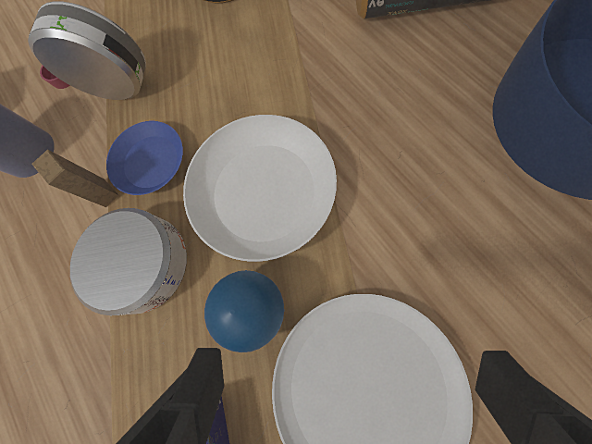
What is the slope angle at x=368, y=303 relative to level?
26°
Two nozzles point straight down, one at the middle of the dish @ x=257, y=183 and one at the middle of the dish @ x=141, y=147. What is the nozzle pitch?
11.8 cm
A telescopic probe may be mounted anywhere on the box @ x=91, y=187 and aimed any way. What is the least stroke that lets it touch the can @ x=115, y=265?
2.7 cm
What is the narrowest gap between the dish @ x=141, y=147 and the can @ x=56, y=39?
3.3 cm
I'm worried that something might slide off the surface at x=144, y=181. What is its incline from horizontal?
0°
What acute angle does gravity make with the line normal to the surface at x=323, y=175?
39°
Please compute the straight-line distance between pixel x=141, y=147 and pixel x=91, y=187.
6.2 cm
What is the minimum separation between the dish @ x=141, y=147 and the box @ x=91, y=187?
0.6 cm
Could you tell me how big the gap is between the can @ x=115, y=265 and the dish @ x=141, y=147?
1.8 cm
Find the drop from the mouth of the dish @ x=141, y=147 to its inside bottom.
1.0 cm
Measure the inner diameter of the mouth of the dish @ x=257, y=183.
12.6 cm
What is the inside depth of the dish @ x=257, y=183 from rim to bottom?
2.0 cm
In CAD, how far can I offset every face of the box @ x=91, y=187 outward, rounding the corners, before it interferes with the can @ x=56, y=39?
8.6 cm
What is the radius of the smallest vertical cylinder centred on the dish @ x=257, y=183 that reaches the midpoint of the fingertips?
13.2 cm
